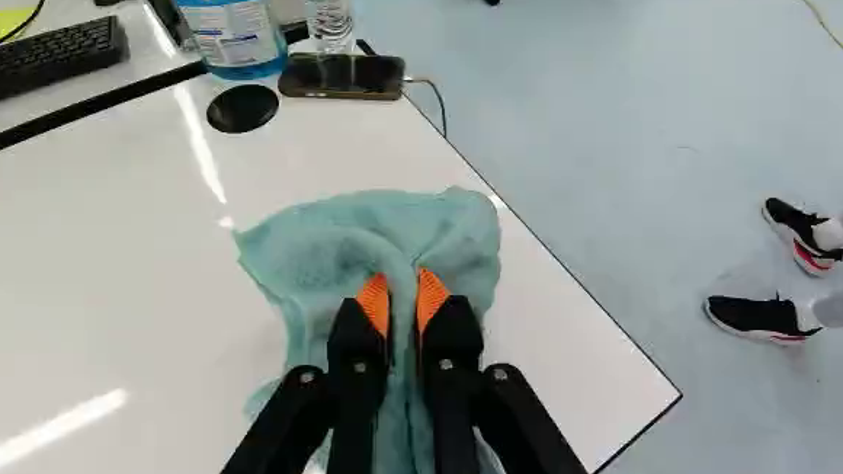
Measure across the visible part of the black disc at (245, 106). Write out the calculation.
Physical span: about 8.7 cm
Edge pixels: (211, 124), (274, 93)
Span in pixels = sqrt((274 - 211)^2 + (124 - 93)^2) = 70 px
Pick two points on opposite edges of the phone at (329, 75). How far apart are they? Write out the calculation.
Physical span: about 15.8 cm
Edge pixels: (283, 74), (402, 78)
Span in pixels = sqrt((402 - 283)^2 + (78 - 74)^2) = 119 px
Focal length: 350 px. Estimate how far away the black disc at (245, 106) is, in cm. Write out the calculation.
Depth = focal length * physical span / span in pixels = 350 * 8.7 / 70 = 43.5 cm
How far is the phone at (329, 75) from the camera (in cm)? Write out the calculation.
Depth = focal length * physical span / span in pixels = 350 * 15.8 / 119 = 46.5 cm
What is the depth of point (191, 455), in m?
0.250
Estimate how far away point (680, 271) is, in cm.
116.9
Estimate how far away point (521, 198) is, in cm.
133.6
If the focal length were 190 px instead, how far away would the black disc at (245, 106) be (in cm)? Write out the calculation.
Depth = focal length * physical span / span in pixels = 190 * 8.7 / 70 = 23.6 cm
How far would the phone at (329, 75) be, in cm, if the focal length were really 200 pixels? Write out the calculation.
Depth = focal length * physical span / span in pixels = 200 * 15.8 / 119 = 26.6 cm
